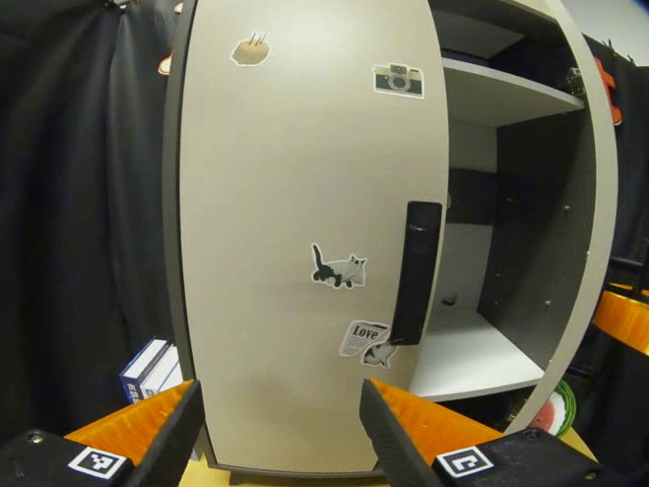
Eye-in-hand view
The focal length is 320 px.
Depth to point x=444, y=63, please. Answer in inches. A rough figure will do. Point x=444, y=63 has a depth from the camera of 11 in.
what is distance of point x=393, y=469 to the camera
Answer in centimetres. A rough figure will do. Relative to the camera, point x=393, y=469 sits at a depth of 8 cm.
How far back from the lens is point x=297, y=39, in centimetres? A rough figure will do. The estimated depth of point x=297, y=39 from the camera is 24 cm.
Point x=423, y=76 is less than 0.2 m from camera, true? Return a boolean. false
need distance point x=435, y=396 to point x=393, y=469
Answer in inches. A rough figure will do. The estimated distance from point x=393, y=469 to point x=435, y=396 is 13 in.
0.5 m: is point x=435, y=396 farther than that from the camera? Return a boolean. false
